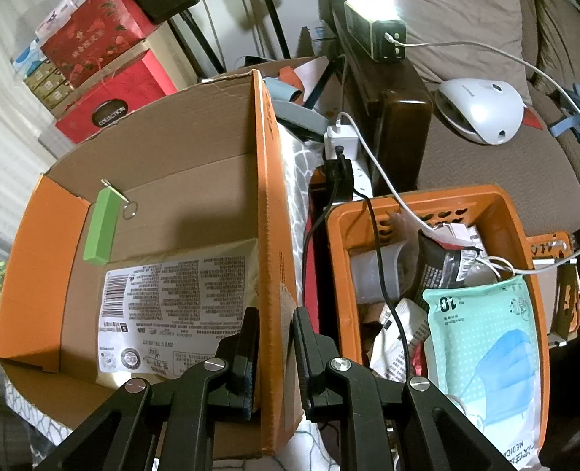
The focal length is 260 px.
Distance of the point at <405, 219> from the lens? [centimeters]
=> The depth is 26.3 cm.
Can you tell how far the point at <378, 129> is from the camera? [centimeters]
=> 33.6 cm from the camera.
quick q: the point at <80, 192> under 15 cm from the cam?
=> No
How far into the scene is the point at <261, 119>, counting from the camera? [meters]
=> Looks like 0.139 m.
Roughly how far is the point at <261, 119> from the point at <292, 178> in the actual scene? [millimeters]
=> Roughly 130 mm in a straight line.
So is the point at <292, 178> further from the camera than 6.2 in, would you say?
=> Yes
